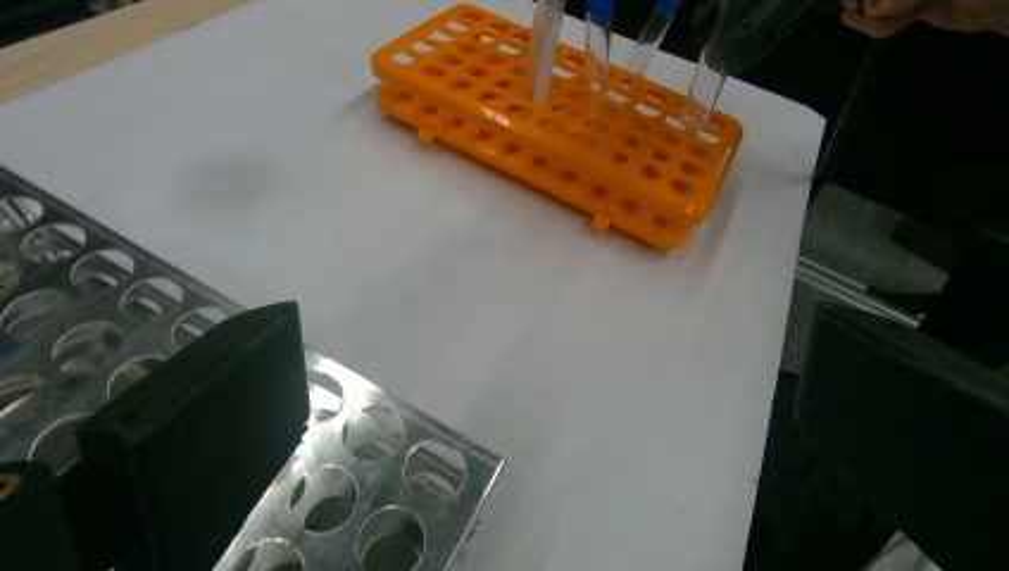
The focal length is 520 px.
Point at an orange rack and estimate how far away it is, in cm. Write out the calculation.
Pixel: (615, 158)
Edge pixels: (382, 47), (717, 196)
Size in the image = sqrt((717 - 382)^2 + (196 - 47)^2) = 367 px
Physical size: about 24.2 cm
Depth = focal length * physical size / size in the image = 520 * 24.2 / 367 = 34.3 cm
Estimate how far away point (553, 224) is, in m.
0.341
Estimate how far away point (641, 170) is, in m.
0.320
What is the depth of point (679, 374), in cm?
28.4
